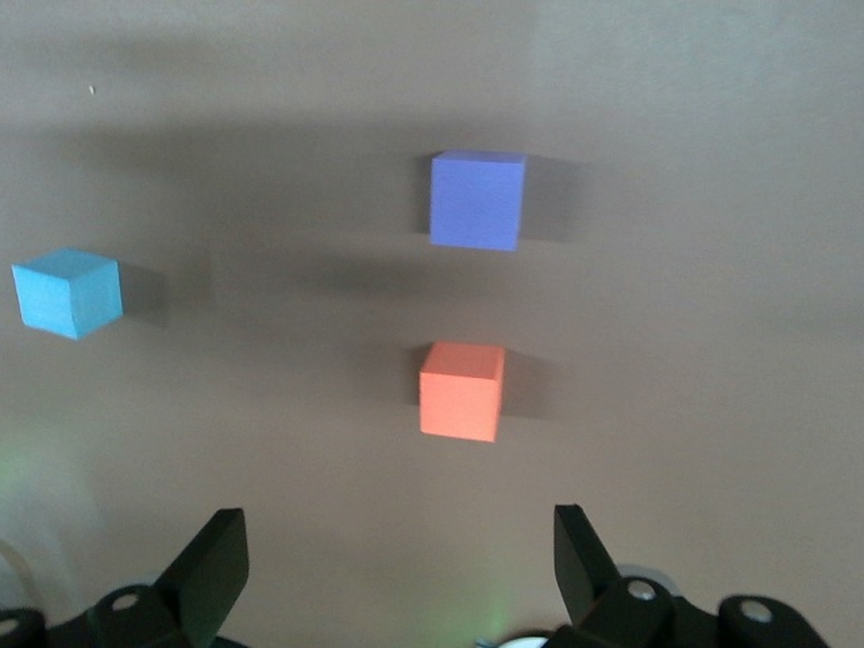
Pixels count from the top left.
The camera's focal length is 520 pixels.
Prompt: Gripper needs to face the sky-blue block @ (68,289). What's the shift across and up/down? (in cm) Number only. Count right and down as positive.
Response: -31.4, -5.7

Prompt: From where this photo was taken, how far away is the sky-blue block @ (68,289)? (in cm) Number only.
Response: 46.1

